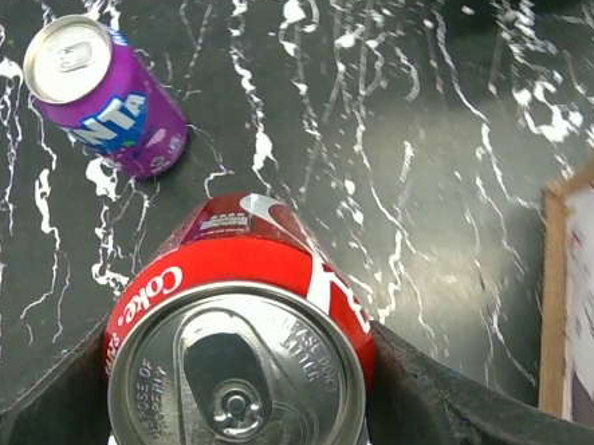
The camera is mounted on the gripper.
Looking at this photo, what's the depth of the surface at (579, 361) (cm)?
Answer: 26.4 centimeters
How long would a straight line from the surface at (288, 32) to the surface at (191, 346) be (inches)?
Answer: 13.3 inches
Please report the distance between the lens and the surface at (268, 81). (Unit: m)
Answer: 0.392 meters
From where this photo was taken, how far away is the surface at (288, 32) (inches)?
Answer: 15.7 inches
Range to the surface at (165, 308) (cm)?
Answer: 10.5 centimeters
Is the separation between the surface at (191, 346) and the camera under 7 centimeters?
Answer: no
